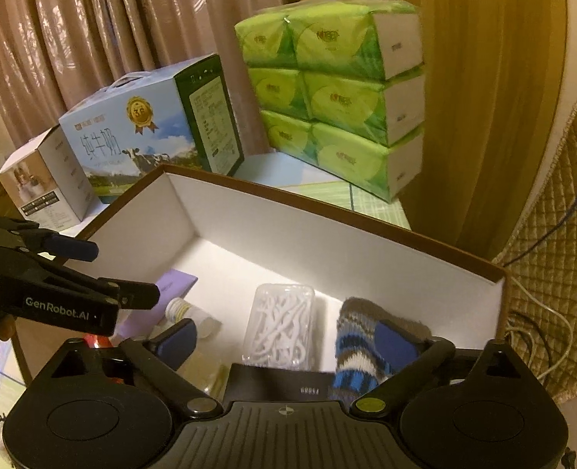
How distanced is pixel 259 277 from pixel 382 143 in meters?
0.209

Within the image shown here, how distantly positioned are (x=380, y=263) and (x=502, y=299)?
0.310ft

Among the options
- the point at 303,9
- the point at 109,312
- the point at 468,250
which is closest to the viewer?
the point at 109,312

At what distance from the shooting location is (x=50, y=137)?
37.3 centimetres

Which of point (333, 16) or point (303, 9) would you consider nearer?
point (333, 16)

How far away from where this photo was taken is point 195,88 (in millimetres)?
330

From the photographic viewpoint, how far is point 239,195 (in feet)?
0.832

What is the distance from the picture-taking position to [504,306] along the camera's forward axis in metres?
0.132

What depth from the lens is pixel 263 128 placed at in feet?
1.720

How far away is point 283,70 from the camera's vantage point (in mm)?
357

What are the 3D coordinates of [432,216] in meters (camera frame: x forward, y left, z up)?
(0.609, -0.332, 0.046)

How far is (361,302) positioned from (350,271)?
2.7cm

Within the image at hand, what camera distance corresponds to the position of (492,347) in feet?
0.233

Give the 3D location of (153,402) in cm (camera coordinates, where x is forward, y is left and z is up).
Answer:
(5.2, 3.0, -3.7)

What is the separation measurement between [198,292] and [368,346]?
202mm

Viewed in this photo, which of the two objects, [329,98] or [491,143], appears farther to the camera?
[491,143]

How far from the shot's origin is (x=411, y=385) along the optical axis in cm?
6.2

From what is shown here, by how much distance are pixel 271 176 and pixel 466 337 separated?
1.189 ft

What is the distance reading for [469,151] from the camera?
48.9 centimetres

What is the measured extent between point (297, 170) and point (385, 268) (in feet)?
0.942

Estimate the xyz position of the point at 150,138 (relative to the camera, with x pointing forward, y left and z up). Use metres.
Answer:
(0.357, 0.193, 0.137)

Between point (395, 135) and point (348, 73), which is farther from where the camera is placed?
point (395, 135)

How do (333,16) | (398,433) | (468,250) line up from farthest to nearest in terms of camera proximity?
(468,250), (333,16), (398,433)
